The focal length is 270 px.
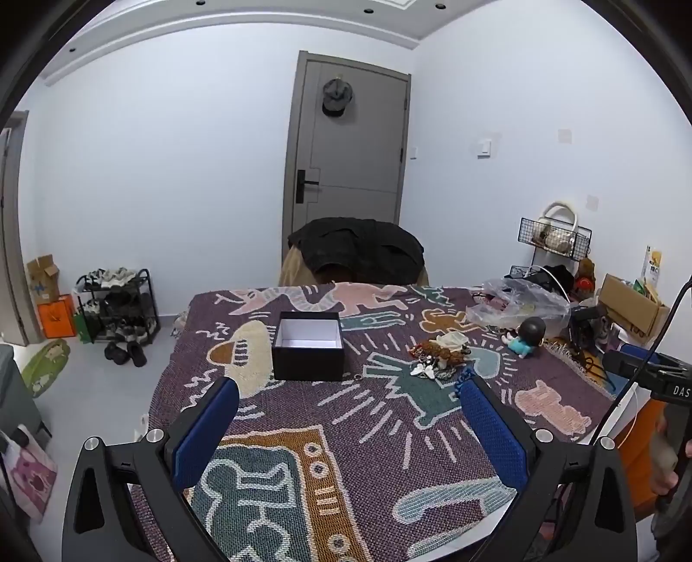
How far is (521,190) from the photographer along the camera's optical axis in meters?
0.924

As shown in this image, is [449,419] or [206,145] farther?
[206,145]

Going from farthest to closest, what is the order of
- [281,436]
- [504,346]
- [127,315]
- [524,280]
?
1. [127,315]
2. [524,280]
3. [504,346]
4. [281,436]

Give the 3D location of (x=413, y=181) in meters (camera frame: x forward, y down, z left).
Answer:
(1.756, -0.861, -0.475)

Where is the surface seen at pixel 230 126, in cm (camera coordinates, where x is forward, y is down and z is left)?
(135.2, -114.6, 77.2)

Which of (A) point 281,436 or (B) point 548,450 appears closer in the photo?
(B) point 548,450

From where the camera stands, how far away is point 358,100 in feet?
4.968

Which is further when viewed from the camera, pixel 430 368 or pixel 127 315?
pixel 127 315

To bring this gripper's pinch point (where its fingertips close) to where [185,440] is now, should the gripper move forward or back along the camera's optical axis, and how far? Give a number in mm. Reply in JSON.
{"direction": "back", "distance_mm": 66}

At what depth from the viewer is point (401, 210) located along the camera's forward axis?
1.963 m

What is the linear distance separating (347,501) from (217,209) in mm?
1808

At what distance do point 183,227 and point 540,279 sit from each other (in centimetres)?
194.8

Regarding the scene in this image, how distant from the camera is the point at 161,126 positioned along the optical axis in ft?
3.809

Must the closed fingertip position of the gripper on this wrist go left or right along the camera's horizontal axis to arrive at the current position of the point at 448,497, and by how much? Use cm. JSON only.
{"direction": "right", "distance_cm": 10.8}

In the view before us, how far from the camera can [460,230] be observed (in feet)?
4.483

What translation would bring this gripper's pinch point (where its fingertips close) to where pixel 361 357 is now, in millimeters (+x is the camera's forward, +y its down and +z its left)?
(321, 64, -24)

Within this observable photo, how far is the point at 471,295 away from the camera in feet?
2.499

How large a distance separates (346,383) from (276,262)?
161.5 cm

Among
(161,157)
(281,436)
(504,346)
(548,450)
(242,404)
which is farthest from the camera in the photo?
(161,157)

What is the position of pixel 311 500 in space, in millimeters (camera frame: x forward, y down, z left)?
(208, 199, 36)

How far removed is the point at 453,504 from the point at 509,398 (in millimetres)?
223

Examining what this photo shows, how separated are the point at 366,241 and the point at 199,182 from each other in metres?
1.307

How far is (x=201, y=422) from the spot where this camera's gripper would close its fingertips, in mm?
75

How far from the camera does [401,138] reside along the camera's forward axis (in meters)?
1.744

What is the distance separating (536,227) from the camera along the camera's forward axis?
78.1 cm

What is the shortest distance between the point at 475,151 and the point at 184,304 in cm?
217.5

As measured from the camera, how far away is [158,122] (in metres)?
1.141
